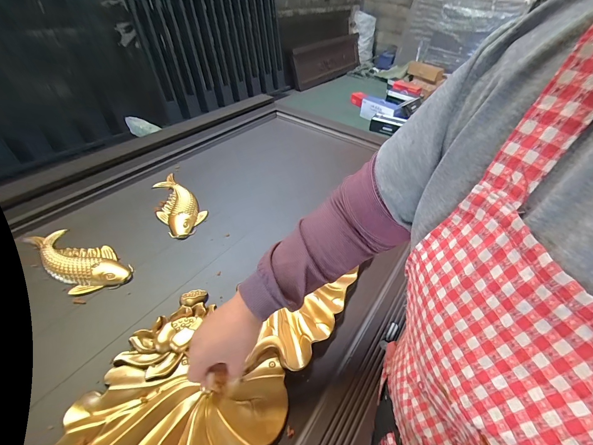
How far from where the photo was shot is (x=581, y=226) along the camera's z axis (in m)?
0.141

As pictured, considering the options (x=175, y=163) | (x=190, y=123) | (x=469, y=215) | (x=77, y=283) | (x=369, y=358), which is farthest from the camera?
(x=190, y=123)

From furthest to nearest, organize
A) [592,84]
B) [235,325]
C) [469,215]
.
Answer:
1. [235,325]
2. [469,215]
3. [592,84]

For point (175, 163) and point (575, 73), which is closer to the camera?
point (575, 73)

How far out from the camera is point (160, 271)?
23.14 inches

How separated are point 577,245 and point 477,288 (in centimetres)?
5.5

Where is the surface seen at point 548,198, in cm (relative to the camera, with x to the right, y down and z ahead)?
(13.8, -1.3, 15.3)

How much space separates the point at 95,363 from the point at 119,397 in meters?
0.087

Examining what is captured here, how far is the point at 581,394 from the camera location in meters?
0.135

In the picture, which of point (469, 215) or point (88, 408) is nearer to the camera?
point (469, 215)

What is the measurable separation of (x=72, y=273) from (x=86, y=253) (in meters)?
0.050

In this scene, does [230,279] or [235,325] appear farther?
[230,279]

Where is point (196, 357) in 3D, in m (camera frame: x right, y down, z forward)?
(-0.130, 0.176, 0.365)

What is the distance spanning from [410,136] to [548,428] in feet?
0.716

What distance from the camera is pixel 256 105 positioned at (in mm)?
1215

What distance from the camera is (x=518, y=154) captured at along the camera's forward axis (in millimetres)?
166

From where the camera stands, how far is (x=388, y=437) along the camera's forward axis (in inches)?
13.25

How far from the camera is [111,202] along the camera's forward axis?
746 millimetres

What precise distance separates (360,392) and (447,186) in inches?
13.82

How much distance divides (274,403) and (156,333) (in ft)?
0.764

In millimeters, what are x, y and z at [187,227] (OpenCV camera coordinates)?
(-261, 12, 671)

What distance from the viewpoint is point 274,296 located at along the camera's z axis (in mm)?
363

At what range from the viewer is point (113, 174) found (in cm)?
80.5
